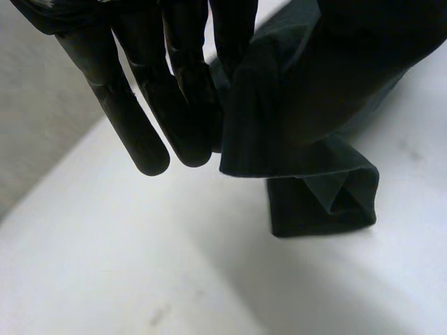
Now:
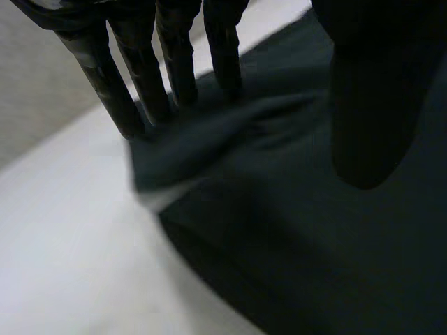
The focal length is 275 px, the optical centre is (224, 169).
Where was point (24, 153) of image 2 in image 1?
[49, 170]
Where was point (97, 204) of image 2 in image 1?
[131, 213]
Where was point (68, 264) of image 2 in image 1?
[119, 267]
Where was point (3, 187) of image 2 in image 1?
[40, 205]
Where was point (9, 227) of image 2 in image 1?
[58, 241]
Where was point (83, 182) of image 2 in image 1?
[112, 193]
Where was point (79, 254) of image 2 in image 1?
[127, 258]
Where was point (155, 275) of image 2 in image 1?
[194, 268]
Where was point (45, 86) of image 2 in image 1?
[54, 106]
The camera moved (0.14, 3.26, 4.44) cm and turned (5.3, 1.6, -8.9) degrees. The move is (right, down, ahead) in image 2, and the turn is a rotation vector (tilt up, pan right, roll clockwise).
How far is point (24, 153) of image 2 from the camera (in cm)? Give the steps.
Same point in image 1: (49, 170)
Lens distortion: small
Without the rotation = (49, 170) rotated by (-5.3, -1.6, 8.9) degrees = (38, 167)
Parallax in x = 38 - 24 = 14 px
Pixels from centre = 38 - 224 = -186 px
Depth = (focal length * move right - pixels from centre * move ahead) / parallax = (275 * 0.14 - (-186) * 4.44) / 14 = (38.5 - (-825.84)) / 14 = 864.34 / 14 = 61.7 cm
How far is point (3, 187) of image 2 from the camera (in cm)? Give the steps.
Same point in image 1: (40, 205)
Lens distortion: small
Without the rotation = (40, 205) rotated by (-5.3, -1.6, 8.9) degrees = (21, 201)
Parallax in x = 21 - 3 = 18 px
Pixels from centre = 21 - 224 = -203 px
Depth = (focal length * move right - pixels from centre * move ahead) / parallax = (275 * 0.14 - (-203) * 4.44) / 18 = (38.5 - (-901.32)) / 18 = 939.82 / 18 = 52.2 cm
